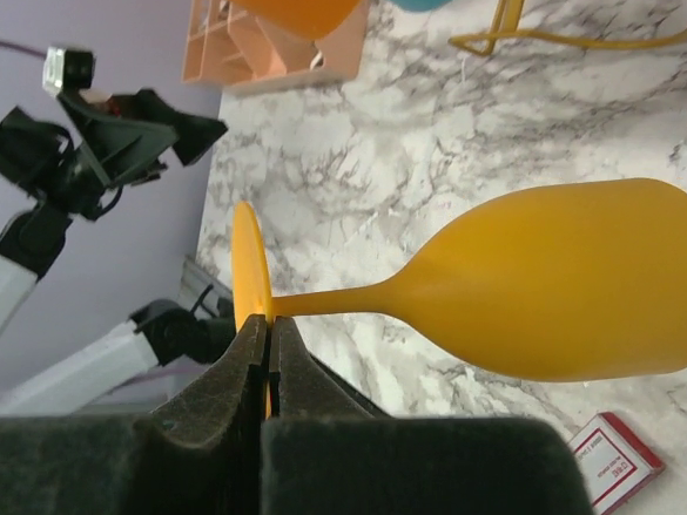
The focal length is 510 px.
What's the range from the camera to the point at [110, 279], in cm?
85.7 centimeters.

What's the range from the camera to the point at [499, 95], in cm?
39.4 centimeters.

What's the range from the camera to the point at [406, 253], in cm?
46.3 centimeters.

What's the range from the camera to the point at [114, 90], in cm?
78.2 centimeters.

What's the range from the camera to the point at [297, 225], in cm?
61.9 centimeters.

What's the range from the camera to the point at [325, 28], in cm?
26.6 centimeters.

